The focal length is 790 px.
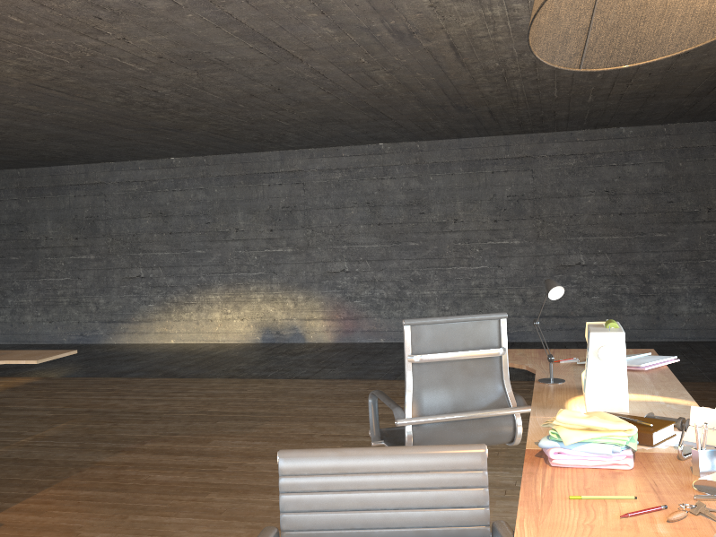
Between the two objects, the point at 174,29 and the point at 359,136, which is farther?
the point at 359,136

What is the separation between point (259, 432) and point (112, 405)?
1750 millimetres

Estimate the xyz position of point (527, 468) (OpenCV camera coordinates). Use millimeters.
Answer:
(433, 510, 2077)

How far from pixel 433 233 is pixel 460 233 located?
345 mm

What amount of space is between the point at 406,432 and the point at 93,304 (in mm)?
9253

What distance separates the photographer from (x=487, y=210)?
32.8ft

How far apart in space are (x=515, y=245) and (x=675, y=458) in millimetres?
7959

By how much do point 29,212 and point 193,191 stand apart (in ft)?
8.71

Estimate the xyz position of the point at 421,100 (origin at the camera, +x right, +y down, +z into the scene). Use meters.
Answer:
(0.56, -1.50, 6.98)

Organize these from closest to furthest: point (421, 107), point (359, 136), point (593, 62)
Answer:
point (593, 62) < point (421, 107) < point (359, 136)

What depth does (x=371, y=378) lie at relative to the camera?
25.9ft

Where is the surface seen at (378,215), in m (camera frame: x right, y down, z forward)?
(0.26, -0.70, 10.36)

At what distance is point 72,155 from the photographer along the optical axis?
33.4 feet

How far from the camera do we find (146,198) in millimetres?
11148

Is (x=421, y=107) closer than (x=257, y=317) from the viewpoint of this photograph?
Yes

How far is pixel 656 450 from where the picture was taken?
7.19 feet

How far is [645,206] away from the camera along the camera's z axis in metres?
9.56

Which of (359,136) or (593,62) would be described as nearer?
(593,62)

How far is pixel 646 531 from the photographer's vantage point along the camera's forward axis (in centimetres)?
164

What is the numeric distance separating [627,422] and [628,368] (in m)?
1.29

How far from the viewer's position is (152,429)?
19.0ft

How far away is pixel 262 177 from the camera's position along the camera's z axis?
35.2 feet

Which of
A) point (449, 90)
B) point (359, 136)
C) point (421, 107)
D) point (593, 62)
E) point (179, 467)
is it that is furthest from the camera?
point (359, 136)
